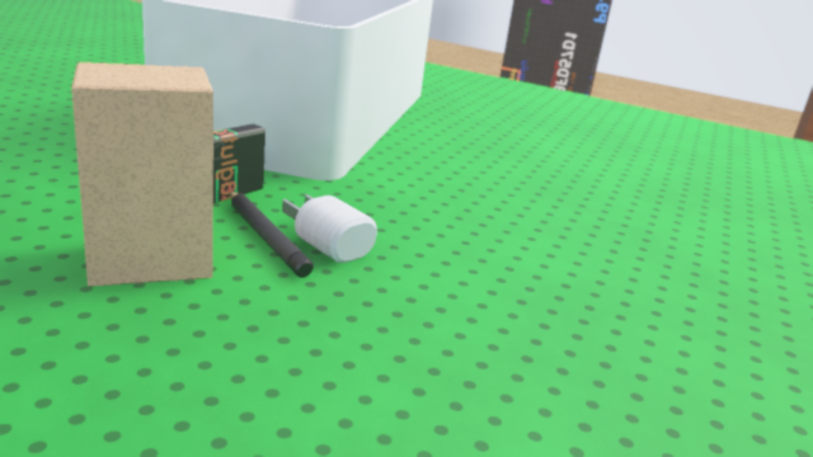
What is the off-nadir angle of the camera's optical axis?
66 deg.
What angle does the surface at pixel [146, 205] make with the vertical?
0 deg.
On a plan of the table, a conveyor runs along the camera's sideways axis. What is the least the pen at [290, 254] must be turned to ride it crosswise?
36 deg.
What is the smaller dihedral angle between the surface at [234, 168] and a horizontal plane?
90 deg.
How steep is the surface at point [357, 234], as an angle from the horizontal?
90 deg.
